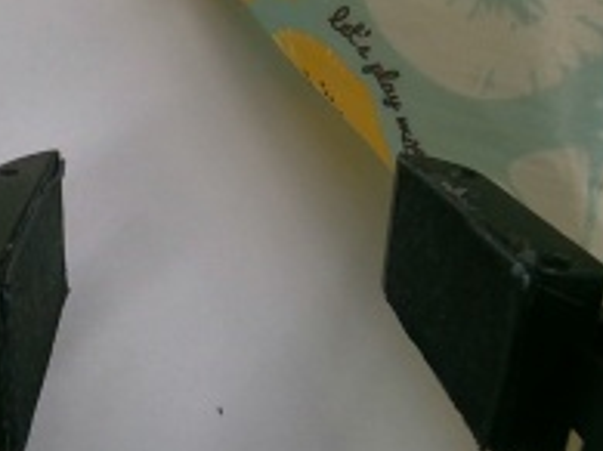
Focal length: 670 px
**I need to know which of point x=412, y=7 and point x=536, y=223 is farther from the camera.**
point x=412, y=7

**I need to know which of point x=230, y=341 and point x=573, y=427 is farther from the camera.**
point x=230, y=341

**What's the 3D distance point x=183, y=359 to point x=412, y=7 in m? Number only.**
0.089

